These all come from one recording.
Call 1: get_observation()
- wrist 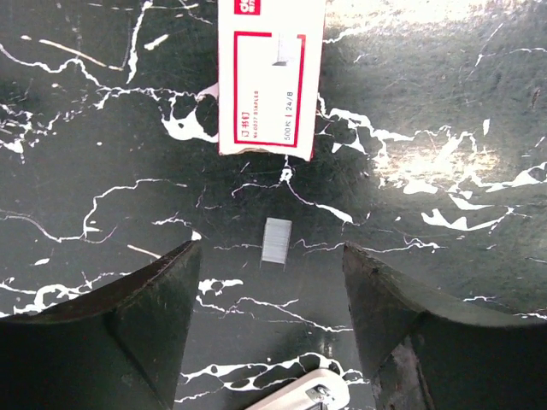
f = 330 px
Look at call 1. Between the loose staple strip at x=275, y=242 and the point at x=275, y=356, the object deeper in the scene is the point at x=275, y=356.
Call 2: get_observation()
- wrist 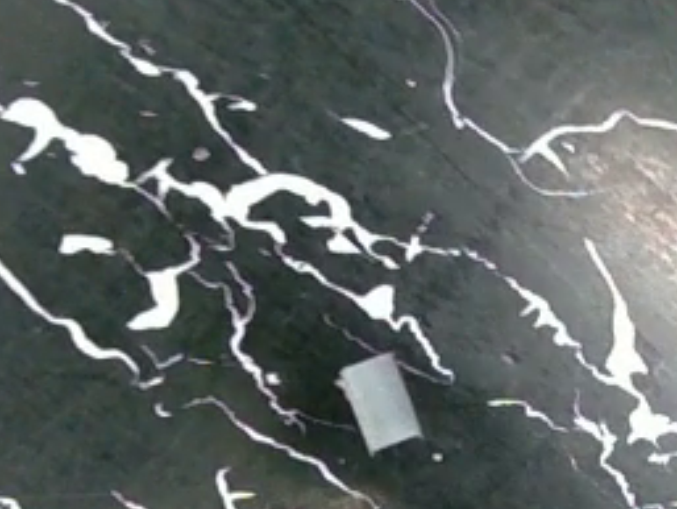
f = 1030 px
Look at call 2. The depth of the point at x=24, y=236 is 0.252 m.
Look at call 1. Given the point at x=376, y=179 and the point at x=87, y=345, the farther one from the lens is the point at x=376, y=179.
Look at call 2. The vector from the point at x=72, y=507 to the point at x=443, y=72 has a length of 0.134 m.
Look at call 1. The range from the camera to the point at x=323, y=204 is 0.159 m.
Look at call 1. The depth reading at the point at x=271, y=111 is 0.133 m.
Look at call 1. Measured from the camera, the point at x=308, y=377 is 0.201 m away.
